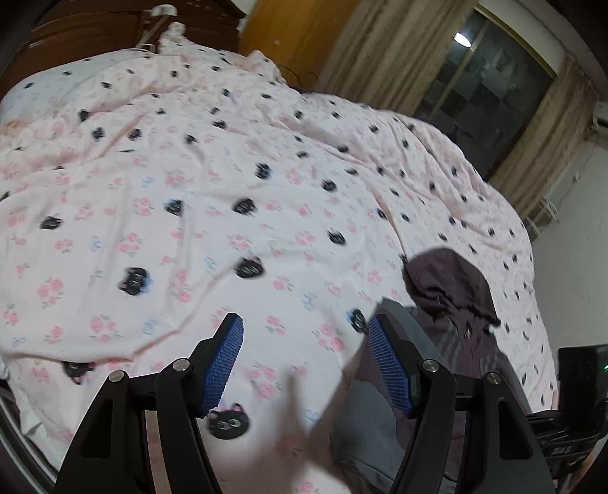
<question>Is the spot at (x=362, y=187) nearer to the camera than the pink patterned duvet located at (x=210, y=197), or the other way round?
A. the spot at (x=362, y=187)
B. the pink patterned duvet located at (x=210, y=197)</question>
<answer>B</answer>
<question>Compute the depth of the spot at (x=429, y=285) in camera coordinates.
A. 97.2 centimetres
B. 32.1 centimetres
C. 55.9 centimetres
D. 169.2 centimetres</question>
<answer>B</answer>
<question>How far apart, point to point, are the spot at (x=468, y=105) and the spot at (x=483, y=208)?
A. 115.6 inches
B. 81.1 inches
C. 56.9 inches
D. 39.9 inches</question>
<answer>C</answer>
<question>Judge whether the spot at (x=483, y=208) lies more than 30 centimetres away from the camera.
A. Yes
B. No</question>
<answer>A</answer>
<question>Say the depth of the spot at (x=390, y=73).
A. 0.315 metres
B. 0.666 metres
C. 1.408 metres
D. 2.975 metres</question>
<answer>C</answer>
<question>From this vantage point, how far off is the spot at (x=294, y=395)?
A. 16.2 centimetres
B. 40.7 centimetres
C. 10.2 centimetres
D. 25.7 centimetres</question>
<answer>A</answer>
